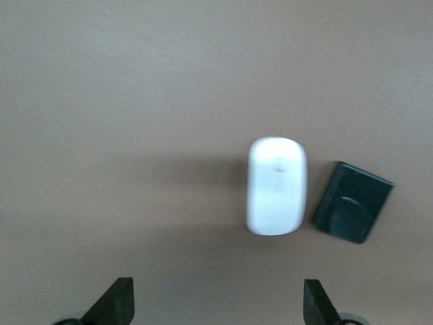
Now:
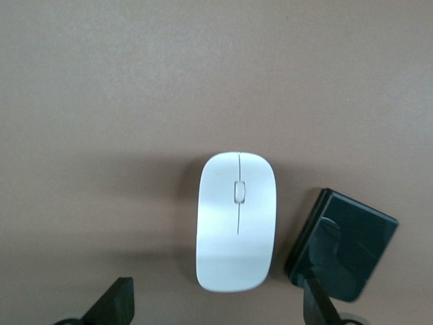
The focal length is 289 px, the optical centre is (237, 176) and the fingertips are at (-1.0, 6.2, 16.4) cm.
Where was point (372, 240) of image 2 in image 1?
[374, 198]
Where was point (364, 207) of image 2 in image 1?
[367, 174]
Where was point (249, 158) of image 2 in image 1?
[283, 140]
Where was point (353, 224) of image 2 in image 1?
[359, 186]
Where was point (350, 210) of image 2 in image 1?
[356, 176]
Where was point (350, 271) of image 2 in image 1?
[358, 220]
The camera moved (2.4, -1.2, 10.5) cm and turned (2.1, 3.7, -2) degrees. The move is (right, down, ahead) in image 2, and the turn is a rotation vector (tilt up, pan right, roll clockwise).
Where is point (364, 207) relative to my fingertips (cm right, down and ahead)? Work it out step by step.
Same point in image 1: (367, 174)
Lens distortion: small
With the camera's turn undone = (367, 174) rotated by (-2.1, -3.7, 2) degrees = (345, 189)
Shift in x = 345 - 364 = -19 px
Pixels from centre = 345 - 237 = 108 px
Depth = (focal length * move right - pixels from centre * move ahead) / shift = (289 * 2.4 - 108 * 10.5) / (-19) = (693.6 - 1134) / (-19) = -440.4 / (-19) = 23.2 cm
Right of the camera = (x - centre x) * depth / focal length = (364 - 237) * 23.2 / 289 = 10.2 cm
Down from the camera = (y - centre y) * depth / focal length = (207 - 176) * 23.2 / 289 = 2.5 cm
From the fingertips = (right, down, depth) - fingertips = (10.2, 2.5, 23.2) - (-1.0, 6.2, 16.4) = (11.2, -3.7, 6.8) cm
Between the fingers? no
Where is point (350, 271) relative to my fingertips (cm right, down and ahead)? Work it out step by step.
Same point in image 1: (358, 220)
Lens distortion: small
With the camera's turn undone = (358, 220) rotated by (-2.1, -3.7, 2) degrees = (336, 234)
Shift in y = 234 - 271 = -37 px
Pixels from centre = 234 - 176 = 58 px
Depth = (focal length * move down - pixels from centre * move ahead) / shift = (289 * (-1.2) - 58 * 10.5) / (-37) = (-346.8 - 609) / (-37) = -955.8 / (-37) = 25.8 cm
Right of the camera = (x - centre x) * depth / focal length = (350 - 237) * 25.8 / 289 = 10.1 cm
Down from the camera = (y - centre y) * depth / focal length = (271 - 176) * 25.8 / 289 = 8.5 cm
From the fingertips = (right, down, depth) - fingertips = (10.1, 8.5, 25.8) - (-1.0, 6.2, 16.4) = (11.1, 2.3, 9.4) cm
Between the fingers? no
